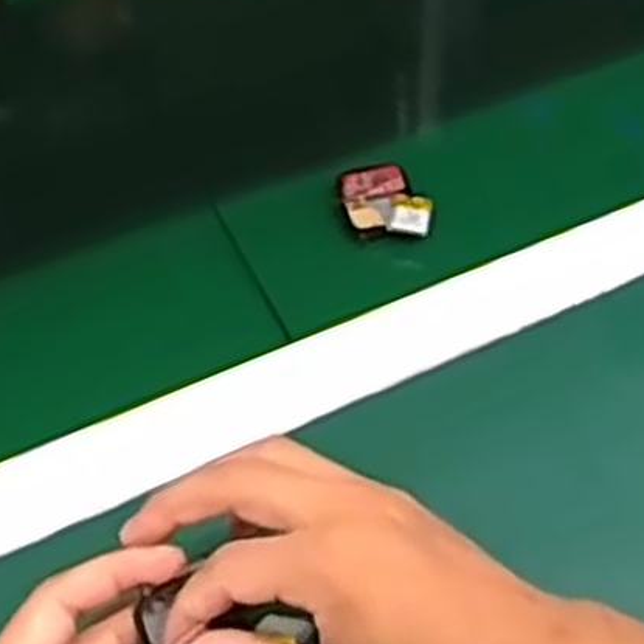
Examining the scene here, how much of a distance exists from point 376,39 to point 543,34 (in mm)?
329

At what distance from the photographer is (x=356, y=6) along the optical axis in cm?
127.9

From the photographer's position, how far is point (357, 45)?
1305 millimetres

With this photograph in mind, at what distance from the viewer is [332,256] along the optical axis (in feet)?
1.998

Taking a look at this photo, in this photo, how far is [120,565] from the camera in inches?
17.01

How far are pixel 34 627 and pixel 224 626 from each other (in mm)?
62

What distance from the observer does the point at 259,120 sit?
1.324 meters

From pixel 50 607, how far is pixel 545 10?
2.373 ft

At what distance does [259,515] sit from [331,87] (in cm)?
95.5

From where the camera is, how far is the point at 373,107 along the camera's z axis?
4.386 feet

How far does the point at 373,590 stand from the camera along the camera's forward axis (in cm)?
39.6

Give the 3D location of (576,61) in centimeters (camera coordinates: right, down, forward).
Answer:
(21.7, -22.3, 100.8)

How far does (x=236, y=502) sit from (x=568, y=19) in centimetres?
68.3

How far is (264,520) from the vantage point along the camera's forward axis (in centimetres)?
42.6

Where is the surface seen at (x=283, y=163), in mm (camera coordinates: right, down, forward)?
(-43, -177, 1348)

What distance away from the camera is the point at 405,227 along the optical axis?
1.950 ft

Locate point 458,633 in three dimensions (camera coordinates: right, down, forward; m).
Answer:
(0.045, 0.100, 0.399)
